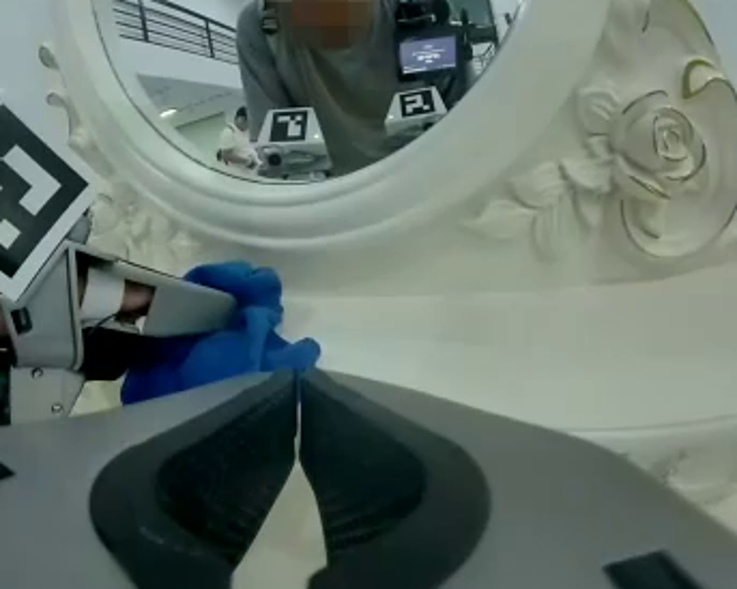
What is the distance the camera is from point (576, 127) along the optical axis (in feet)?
0.606

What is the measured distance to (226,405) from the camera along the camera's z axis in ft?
0.266

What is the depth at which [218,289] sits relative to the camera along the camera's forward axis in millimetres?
200

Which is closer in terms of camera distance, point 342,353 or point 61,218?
point 61,218

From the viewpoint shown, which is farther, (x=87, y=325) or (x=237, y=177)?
(x=237, y=177)

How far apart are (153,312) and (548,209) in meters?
0.271

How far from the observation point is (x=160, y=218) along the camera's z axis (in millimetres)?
285

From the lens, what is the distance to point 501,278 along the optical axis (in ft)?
0.888

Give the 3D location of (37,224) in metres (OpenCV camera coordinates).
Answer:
(-0.125, -0.019, 0.083)

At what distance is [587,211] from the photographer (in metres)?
0.230

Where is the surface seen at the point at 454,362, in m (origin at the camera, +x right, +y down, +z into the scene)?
(0.057, 0.046, 0.225)

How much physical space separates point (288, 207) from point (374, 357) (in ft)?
0.426

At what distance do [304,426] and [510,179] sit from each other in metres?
0.210

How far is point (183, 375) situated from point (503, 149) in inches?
9.51

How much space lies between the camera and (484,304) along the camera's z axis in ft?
0.909

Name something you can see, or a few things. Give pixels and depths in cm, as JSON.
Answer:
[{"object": "cloth", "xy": [233, 342], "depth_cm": 19.3}, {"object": "tabletop", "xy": [574, 347], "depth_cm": 21.3}]

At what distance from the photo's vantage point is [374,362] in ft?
0.773
